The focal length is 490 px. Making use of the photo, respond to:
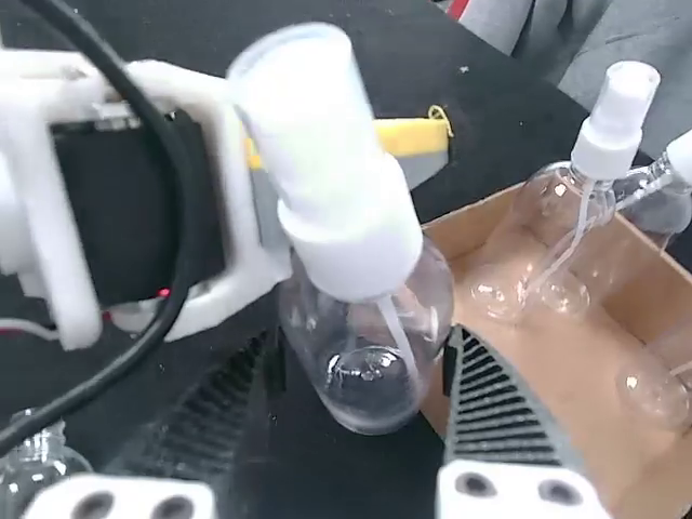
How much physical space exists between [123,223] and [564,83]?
2.123ft

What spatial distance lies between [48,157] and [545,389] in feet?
0.842

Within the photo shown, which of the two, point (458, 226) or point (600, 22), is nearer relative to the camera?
point (458, 226)

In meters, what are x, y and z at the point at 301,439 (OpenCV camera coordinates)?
(-0.019, 0.087, 0.231)

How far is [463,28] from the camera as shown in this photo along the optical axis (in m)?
0.491

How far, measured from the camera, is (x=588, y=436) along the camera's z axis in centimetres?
25.3

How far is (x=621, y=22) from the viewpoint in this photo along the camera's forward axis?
54.8 centimetres

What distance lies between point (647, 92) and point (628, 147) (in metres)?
0.023

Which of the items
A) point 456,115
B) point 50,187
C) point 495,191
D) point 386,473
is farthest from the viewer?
point 456,115

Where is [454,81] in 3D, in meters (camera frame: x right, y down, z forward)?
(0.100, -0.151, 0.432)

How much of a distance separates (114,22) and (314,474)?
0.391m

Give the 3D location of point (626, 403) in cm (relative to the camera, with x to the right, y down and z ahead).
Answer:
(15.5, 8.1, 26.7)

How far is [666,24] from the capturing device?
521mm

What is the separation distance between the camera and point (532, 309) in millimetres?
294

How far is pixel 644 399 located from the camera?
27.0cm

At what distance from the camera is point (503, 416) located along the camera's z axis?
93mm

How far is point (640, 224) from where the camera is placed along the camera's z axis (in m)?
0.233

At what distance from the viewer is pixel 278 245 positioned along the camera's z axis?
4.48 inches

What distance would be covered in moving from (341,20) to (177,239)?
42.6cm

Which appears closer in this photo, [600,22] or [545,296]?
[545,296]

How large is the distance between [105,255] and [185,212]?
1.8 centimetres

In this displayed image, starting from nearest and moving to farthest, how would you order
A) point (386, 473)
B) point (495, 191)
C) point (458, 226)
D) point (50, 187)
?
point (50, 187) < point (386, 473) < point (458, 226) < point (495, 191)
